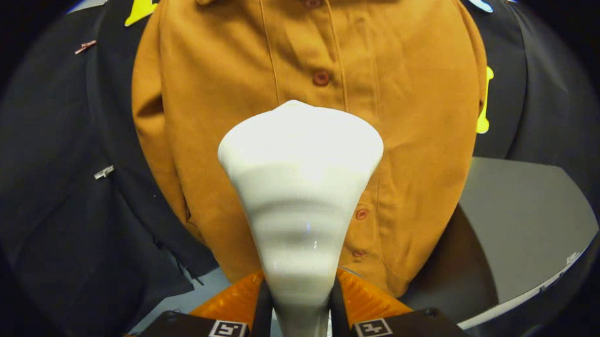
1. Distance from camera: which is greater, the point at (x=150, y=305) or the garment steamer?
The point at (x=150, y=305).
